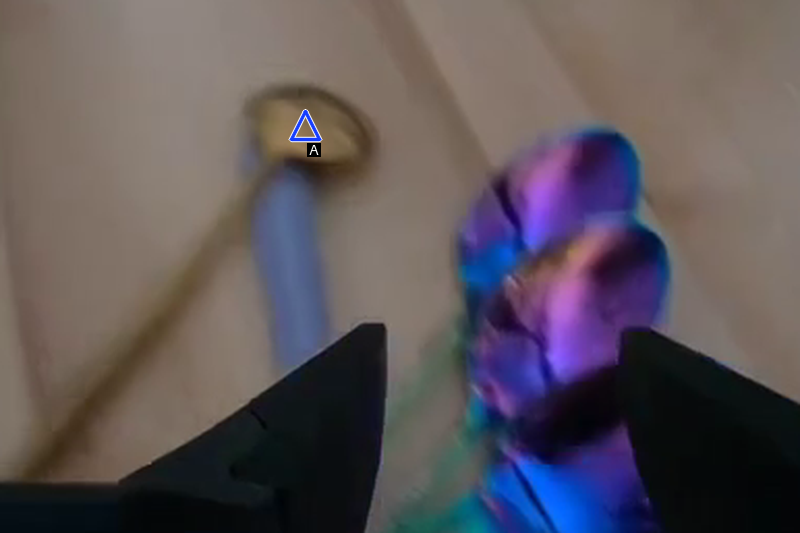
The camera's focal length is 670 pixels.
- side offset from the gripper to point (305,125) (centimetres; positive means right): -5.6
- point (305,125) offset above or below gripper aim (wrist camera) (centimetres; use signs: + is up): 2.0
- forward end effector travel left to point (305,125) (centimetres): 10.9
